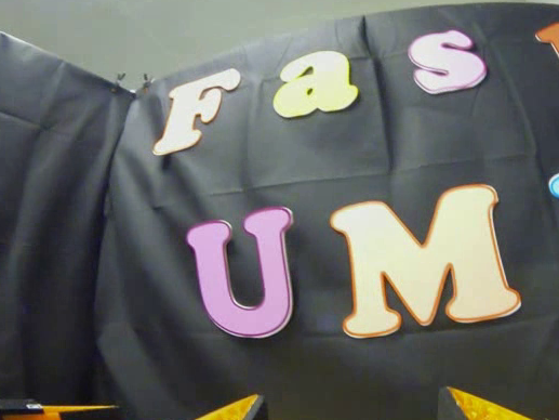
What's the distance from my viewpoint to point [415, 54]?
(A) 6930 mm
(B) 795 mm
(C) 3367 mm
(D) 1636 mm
B

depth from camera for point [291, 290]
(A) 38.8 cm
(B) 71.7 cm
B

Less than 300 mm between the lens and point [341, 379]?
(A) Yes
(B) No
B

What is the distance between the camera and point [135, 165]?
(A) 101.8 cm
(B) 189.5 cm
A

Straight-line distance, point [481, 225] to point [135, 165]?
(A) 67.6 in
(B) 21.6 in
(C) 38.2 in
C

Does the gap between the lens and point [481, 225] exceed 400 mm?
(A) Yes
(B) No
A

